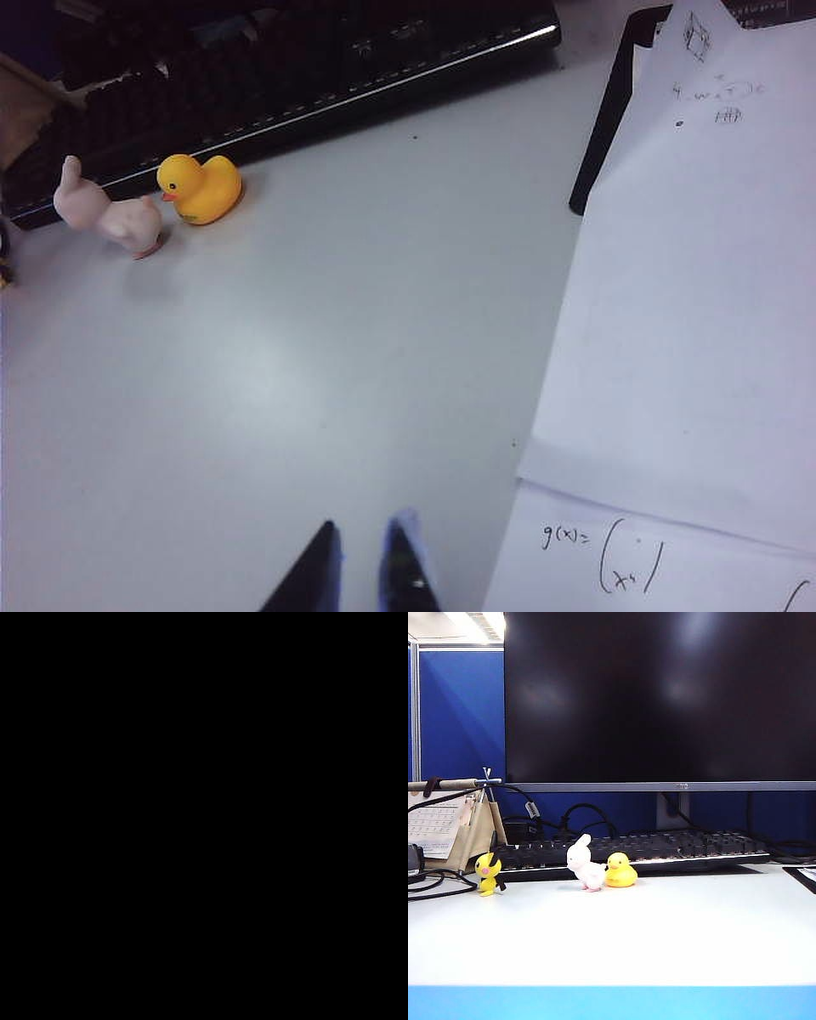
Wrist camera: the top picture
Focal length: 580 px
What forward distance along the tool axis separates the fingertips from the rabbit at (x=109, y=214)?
10.6 inches more.

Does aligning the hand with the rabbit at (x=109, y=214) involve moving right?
no

